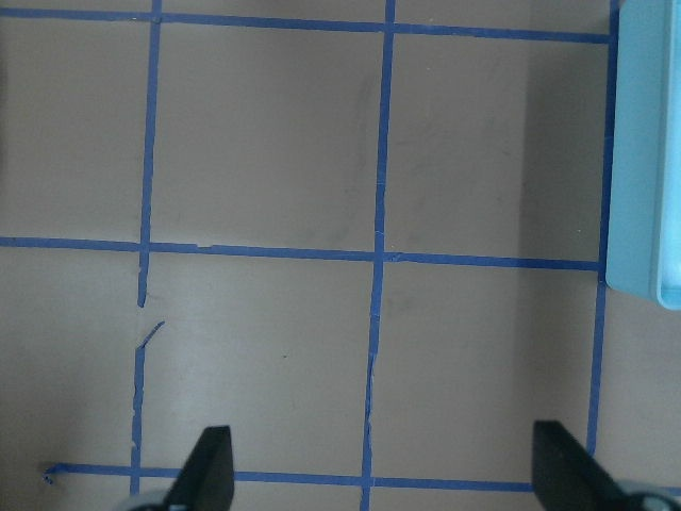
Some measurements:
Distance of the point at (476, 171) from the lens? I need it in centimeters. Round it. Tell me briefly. Approximately 52 cm.
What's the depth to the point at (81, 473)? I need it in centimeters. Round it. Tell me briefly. It's about 53 cm away.
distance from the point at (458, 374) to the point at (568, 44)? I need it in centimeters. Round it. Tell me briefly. 37 cm
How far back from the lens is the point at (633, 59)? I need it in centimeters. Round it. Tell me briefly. 48 cm, roughly.
